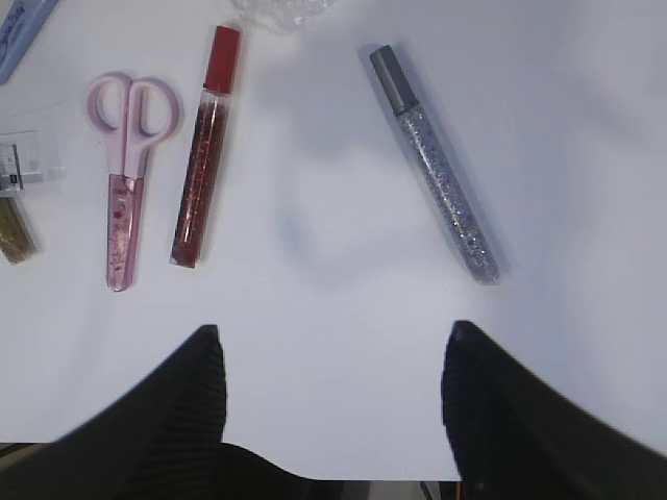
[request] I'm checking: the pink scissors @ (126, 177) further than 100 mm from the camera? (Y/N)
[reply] Y
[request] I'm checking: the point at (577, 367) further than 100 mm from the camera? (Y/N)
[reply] Y
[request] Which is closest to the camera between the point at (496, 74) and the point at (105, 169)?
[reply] point at (496, 74)
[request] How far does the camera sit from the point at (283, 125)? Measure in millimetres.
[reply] 273
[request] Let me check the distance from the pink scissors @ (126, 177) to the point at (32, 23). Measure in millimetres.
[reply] 98
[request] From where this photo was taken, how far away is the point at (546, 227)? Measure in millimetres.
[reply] 258
